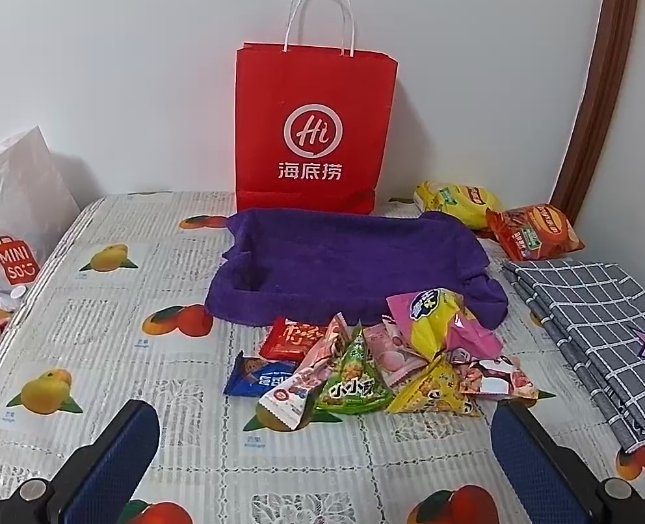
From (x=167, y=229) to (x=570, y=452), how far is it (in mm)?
610

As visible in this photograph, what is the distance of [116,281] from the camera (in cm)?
47.1

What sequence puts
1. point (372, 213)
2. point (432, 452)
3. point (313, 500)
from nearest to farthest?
point (313, 500) → point (432, 452) → point (372, 213)

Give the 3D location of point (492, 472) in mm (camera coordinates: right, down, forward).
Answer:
(152, 185, 295)

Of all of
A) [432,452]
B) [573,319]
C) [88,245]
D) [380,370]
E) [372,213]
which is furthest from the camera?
[372,213]

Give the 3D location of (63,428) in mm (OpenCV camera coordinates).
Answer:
(-238, 148, 285)

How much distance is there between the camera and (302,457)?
0.301 metres

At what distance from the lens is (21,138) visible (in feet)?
1.575

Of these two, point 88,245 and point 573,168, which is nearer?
point 88,245

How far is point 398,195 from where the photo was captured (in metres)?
0.777

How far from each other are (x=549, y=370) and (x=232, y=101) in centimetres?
62.2

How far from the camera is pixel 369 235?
60.3 cm

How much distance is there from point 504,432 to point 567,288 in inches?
20.65

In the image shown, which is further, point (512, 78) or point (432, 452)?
point (512, 78)

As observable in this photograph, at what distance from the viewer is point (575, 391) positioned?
0.377m

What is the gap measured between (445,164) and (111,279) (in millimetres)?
624

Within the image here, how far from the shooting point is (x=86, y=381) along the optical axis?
0.335m

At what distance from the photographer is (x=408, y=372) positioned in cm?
37.8

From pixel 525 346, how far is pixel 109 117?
0.742 meters

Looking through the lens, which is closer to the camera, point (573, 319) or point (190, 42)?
point (573, 319)

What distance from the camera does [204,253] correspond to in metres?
0.545

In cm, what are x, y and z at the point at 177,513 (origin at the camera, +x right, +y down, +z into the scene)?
(-11.1, 18.8, 24.4)

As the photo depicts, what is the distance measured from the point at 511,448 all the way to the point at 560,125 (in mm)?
848
